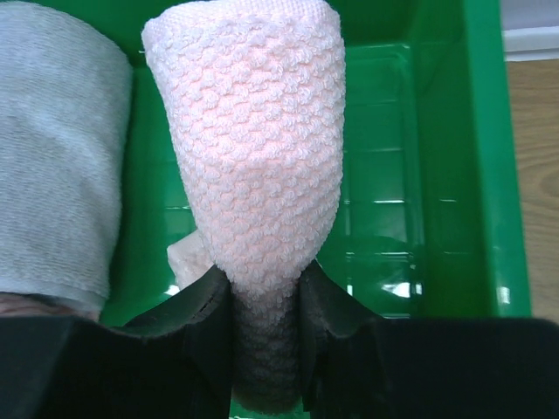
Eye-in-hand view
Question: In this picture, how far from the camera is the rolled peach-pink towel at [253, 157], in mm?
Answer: 94

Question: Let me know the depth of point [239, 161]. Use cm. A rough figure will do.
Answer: 9

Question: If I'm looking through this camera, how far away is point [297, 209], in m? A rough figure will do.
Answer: 0.10

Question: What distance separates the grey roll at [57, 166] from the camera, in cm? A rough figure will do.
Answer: 15

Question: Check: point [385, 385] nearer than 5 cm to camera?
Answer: Yes.

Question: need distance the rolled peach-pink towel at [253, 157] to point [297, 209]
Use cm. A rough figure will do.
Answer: 2

